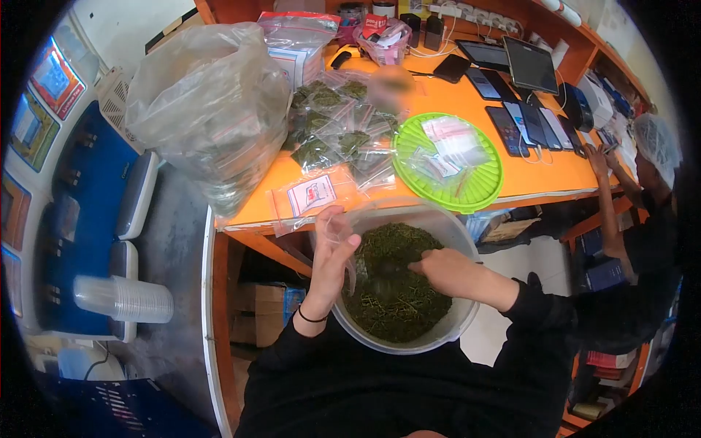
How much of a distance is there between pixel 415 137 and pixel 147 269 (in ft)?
2.39

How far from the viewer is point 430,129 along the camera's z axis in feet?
1.44

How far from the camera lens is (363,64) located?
0.56 m

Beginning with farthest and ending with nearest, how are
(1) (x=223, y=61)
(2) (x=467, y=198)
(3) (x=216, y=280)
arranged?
(3) (x=216, y=280) → (2) (x=467, y=198) → (1) (x=223, y=61)

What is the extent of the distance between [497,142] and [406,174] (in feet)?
0.87

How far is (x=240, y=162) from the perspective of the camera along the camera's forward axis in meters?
0.34

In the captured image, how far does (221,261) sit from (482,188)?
0.57 m

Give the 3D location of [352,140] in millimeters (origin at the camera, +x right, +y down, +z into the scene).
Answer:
(14, -144, 406)

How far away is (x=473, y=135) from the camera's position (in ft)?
1.40

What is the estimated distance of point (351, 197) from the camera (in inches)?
15.56

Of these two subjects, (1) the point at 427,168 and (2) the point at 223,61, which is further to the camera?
(1) the point at 427,168

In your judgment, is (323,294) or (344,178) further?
(344,178)

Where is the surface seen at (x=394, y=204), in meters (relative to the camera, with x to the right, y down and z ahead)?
(0.085, -0.023, 0.385)

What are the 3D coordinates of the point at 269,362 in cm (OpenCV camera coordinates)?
(-13.1, 25.1, 31.4)

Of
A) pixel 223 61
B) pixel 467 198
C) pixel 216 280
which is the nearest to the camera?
pixel 223 61

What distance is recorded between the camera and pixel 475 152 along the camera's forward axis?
41.3cm

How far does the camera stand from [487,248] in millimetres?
1006

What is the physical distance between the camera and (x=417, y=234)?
0.43m

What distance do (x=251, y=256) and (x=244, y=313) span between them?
0.908 ft

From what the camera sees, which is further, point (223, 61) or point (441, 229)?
point (441, 229)

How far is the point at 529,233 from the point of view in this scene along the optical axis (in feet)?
3.16

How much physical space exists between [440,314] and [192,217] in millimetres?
563

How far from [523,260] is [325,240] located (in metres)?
1.42
